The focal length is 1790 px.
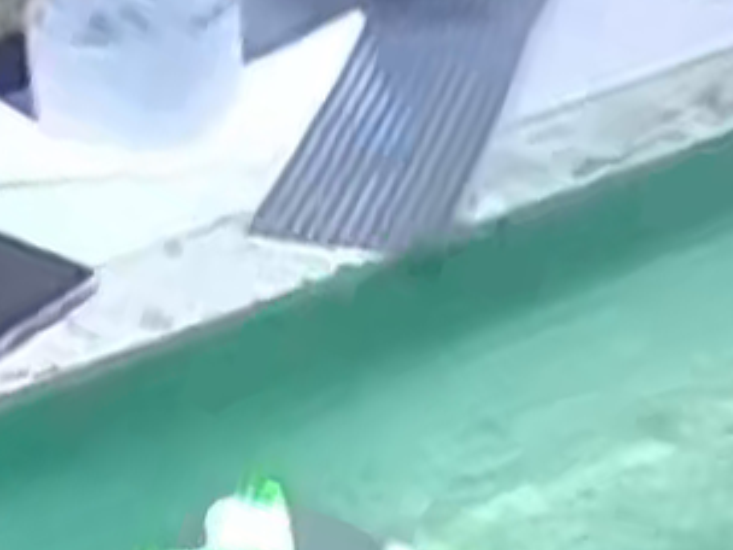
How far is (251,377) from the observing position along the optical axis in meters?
0.55

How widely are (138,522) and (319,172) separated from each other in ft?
0.70

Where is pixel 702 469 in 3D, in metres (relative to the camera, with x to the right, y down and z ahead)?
(0.095, 0.056, 0.524)

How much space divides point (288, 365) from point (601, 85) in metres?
0.23

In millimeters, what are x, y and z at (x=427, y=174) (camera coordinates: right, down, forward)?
(22, -37, 675)

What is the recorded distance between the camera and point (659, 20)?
763 mm

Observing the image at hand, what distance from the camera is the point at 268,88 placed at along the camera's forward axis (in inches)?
27.20

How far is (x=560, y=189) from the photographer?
2.123ft

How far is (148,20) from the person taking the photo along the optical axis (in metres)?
0.69

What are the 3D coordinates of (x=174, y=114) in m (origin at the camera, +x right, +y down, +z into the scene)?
(-0.073, -0.061, 0.684)

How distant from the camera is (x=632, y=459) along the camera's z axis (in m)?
0.52

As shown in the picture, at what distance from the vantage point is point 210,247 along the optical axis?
599mm

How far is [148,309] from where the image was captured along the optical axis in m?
0.57

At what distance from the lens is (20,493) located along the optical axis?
502 mm
